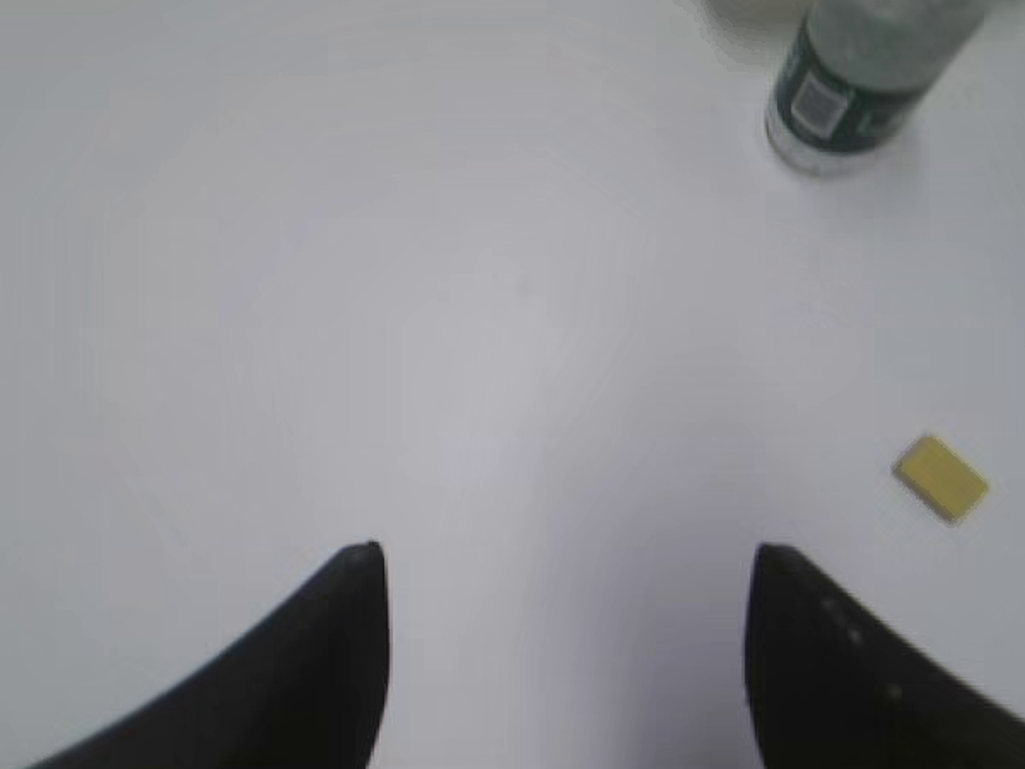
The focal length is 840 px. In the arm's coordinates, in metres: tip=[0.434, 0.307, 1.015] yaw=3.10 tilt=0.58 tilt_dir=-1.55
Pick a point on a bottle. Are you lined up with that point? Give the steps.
Bottle: pixel (863, 60)
Going straight down, the gripper lands at: (575, 582)
Gap right in the image ≈ 0.103 m
Gap up in the image ≈ 0.188 m
Image right, in the arm's axes = (cos(yaw), sin(yaw)) = (cos(3.10), sin(3.10)) = (-0.999, 0.042)
Image up, in the arm's axes = (-sin(yaw), cos(yaw)) = (-0.042, -0.999)
Move = gap right × image right + gap up × image up = 0.103 × (-0.999, 0.042) + 0.188 × (-0.042, -0.999) = (-0.111, -0.183) m
Target = tip + move = (0.434, 0.307) + (-0.111, -0.183) = (0.323, 0.124) m
Length of the move = √((-0.111)² + (-0.183)²) = 0.214 m
Lined up (within 0.02 m)? 0.214 ≥ 0.02, so no
